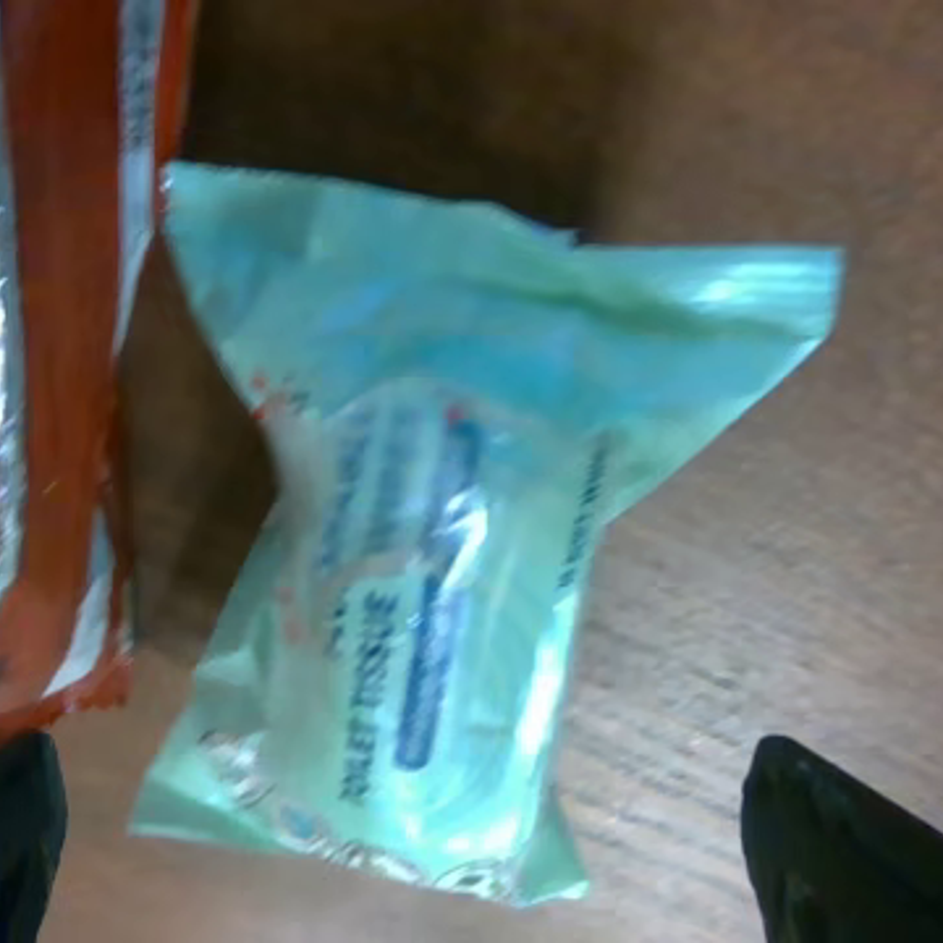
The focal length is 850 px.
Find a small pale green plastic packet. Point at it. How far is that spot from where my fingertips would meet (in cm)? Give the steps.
Where the fingertips would meet: pixel (396, 780), depth ≈ 9.5 cm
Small pale green plastic packet: pixel (491, 370), depth ≈ 10.4 cm
Forward = object depth - fingertip depth = 10.4 - 9.5 = 0.9 cm
Right of the fingertips ≈ 1.2 cm
Down from the fingertips ≈ -4.7 cm
Straight-line distance = sqrt(forward^2 + right^2 + down^2) = sqrt(0.9^2 + 1.2^2 + (-4.7)^2) = 4.9 cm
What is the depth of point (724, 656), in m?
0.165
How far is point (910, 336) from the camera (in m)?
0.138
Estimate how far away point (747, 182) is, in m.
0.130
